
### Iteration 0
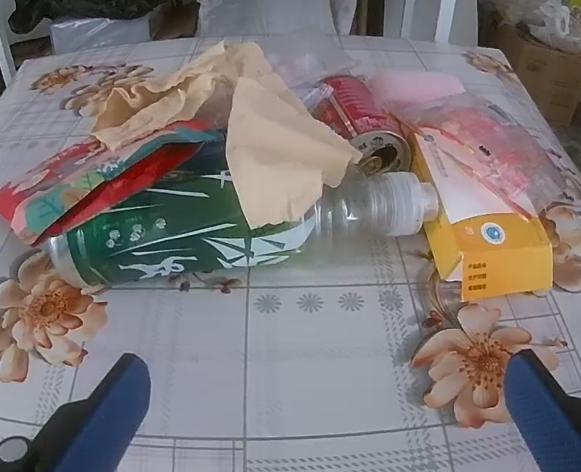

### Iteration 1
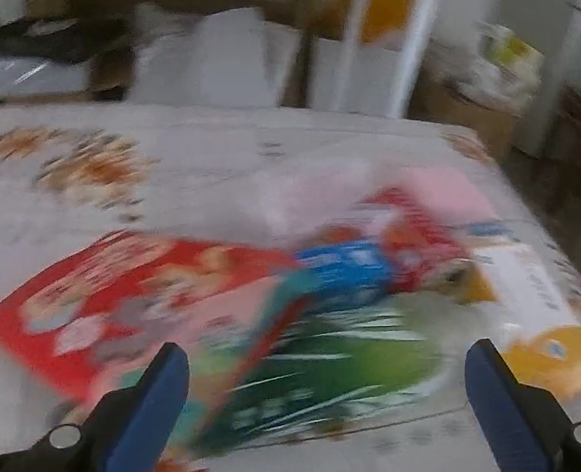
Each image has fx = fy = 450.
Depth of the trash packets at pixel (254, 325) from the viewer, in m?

0.189 m

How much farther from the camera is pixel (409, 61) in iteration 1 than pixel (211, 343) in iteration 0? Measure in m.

0.589 m

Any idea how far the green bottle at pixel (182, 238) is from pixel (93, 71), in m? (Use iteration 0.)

0.431 m

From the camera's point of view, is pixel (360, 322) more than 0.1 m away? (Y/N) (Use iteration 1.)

Y

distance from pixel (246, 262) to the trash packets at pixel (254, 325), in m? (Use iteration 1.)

0.055 m

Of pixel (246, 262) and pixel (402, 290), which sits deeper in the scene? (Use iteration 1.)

pixel (402, 290)

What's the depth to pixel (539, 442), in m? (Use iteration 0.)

0.080 m

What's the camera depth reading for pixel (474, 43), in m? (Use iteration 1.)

2.023 m

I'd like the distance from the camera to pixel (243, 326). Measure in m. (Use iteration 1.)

0.188 m

